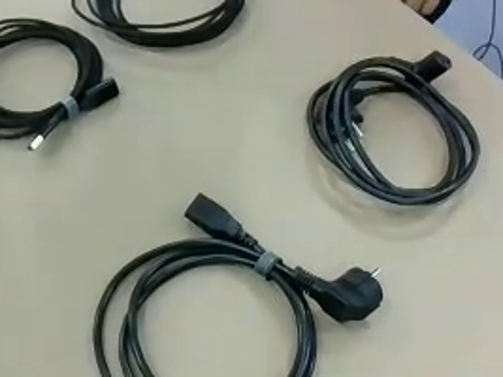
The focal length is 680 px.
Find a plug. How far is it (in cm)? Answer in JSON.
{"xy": [347, 298], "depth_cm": 48.1}
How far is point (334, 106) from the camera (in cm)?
56.8
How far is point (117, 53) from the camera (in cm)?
63.3
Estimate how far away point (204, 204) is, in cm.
53.5
